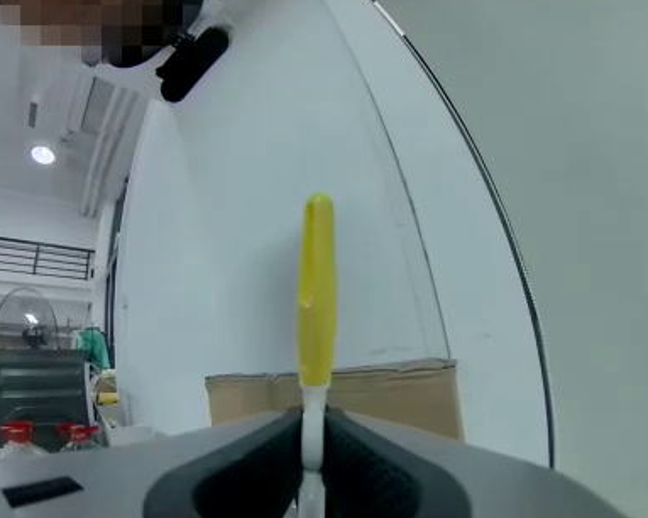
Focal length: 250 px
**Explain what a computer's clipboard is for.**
It temporarily holds copied or cut data so that it can be pasted elsewhere.

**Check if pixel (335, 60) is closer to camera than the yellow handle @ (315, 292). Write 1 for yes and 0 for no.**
0

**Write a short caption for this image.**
Gripper holding a yellow-handled tool

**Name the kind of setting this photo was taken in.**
An indoor room, perhaps a workshop or lab.

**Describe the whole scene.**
A dark-tipped gripper holds a slim object with a yellow handle and a white lower part, in front of a white surface and a piece of brown cardboard. On the left, a room stretches back with a fan, a railing, a round ceiling light and some bottles with red tops. The top left corner has a pixelated patch.

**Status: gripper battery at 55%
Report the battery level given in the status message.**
The gripper battery is at 55%.

